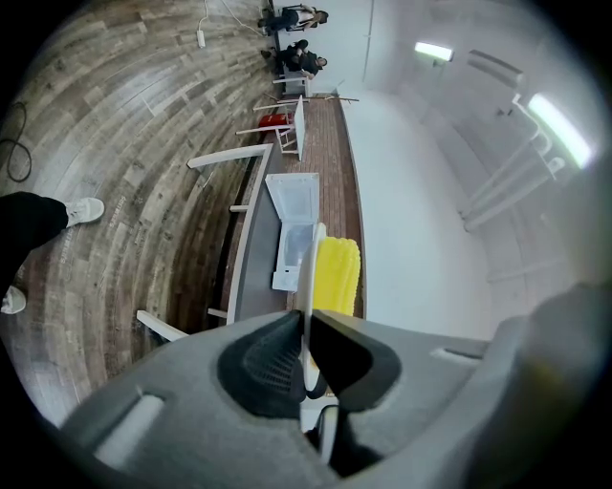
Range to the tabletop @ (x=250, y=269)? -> About 21.5 in
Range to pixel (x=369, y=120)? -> About 74.2 in
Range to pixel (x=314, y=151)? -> About 71.6 in
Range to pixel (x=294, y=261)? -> About 35.2 in
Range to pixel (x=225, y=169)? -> About 52.1 in
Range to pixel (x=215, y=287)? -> About 50.3 in
